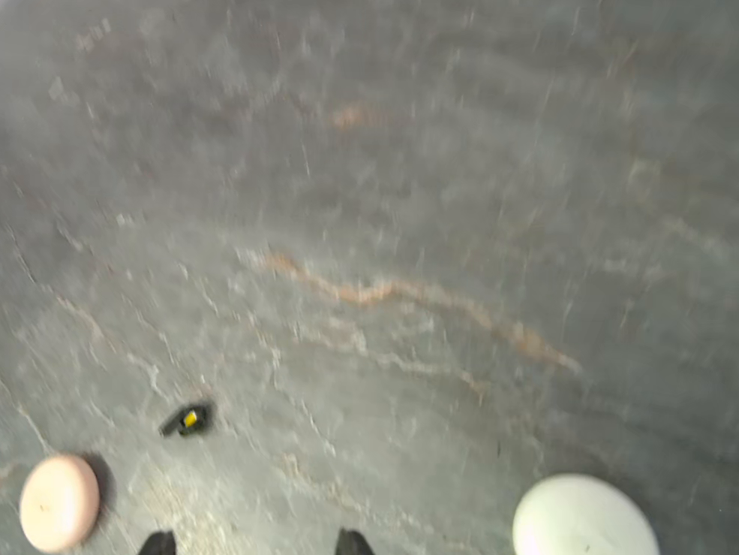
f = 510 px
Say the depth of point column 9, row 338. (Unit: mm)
I'd say 320 mm.
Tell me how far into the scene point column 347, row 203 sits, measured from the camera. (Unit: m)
Point column 347, row 203 sits about 0.308 m away.
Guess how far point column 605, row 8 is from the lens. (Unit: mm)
Looks like 322 mm.
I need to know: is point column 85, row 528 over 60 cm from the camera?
no
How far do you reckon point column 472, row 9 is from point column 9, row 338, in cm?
Just about 37.8 cm.
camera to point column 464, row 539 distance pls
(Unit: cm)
Its depth is about 24.5 cm.
